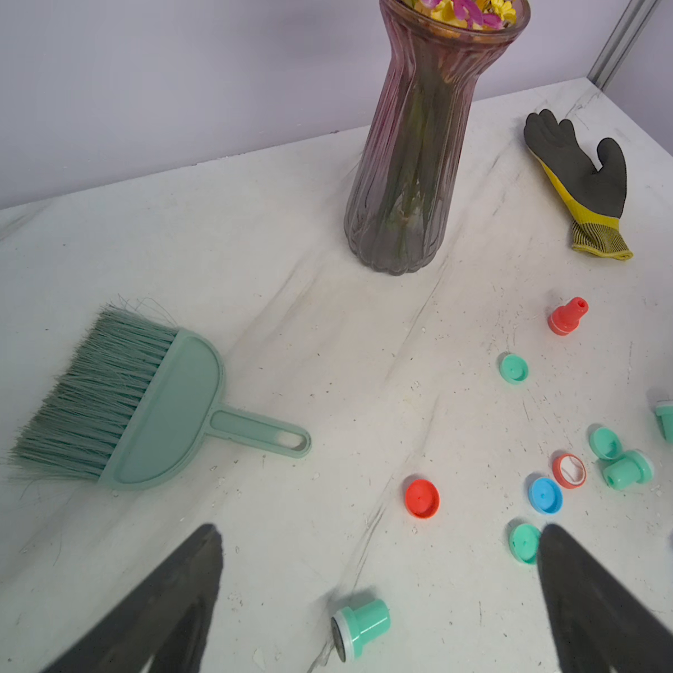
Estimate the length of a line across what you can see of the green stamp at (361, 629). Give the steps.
Actual span ≈ 3.7 cm
Edge pixels: (332, 637), (390, 623)
Span in the image = √((390 − 332)² + (637 − 623)²) = 60 px
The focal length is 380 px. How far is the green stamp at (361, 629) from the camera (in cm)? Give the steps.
Distance from the camera = focal length × actual span / span in the image = 380 × 3.7 / 60 = 23.4 cm
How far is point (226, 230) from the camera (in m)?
0.38
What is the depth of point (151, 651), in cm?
6.8
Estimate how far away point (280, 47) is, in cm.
39.8
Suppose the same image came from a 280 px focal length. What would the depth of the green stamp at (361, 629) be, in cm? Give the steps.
Distance from the camera = focal length × actual span / span in the image = 280 × 3.7 / 60 = 17.3 cm
